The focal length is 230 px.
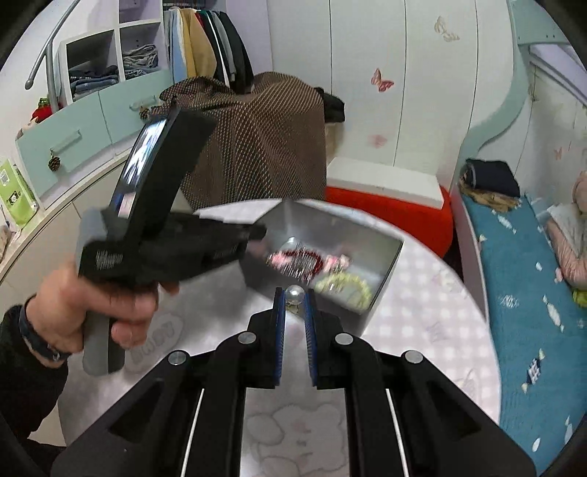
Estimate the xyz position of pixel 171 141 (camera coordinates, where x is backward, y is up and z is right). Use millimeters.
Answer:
(-102, 53, -66)

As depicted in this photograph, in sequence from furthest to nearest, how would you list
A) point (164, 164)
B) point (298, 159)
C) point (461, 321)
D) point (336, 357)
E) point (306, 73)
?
point (306, 73), point (298, 159), point (461, 321), point (164, 164), point (336, 357)

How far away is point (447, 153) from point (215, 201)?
122.0 centimetres

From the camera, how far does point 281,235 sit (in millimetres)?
281

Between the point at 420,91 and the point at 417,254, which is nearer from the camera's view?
the point at 417,254

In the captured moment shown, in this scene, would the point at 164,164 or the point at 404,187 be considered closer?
the point at 164,164

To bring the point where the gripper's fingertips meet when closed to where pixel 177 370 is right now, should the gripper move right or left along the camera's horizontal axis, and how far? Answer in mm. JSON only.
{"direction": "left", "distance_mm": 38}

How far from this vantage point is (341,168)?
3.852 ft

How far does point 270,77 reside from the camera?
0.925m

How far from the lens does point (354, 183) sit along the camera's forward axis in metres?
1.050

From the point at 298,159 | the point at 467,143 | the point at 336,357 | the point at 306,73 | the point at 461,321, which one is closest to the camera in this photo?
the point at 336,357

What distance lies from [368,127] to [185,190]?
1.007 metres

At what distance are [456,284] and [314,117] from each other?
0.805 m

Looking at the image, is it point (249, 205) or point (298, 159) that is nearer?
point (249, 205)

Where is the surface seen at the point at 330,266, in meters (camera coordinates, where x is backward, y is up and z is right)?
(-0.265, -0.033, 0.044)

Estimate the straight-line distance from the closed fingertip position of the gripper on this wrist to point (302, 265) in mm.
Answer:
141

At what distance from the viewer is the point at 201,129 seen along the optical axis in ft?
0.372

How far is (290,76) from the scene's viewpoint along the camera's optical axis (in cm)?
83.0

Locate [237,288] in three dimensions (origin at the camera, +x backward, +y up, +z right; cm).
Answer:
(-25.5, -5.8, -6.5)

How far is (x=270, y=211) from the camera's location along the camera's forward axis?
24.6 cm

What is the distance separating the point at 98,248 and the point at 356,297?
0.229 m

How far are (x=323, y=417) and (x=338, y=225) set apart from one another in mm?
193

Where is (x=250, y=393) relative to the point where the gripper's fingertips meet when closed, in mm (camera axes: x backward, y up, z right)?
(-35, -100, -39)

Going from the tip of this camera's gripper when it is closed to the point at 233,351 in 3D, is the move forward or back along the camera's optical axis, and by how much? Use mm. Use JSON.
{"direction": "back", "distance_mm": 61}

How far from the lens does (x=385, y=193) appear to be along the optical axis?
1010mm

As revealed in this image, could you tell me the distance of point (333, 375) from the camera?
0.205 ft

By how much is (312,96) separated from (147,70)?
2.488ft
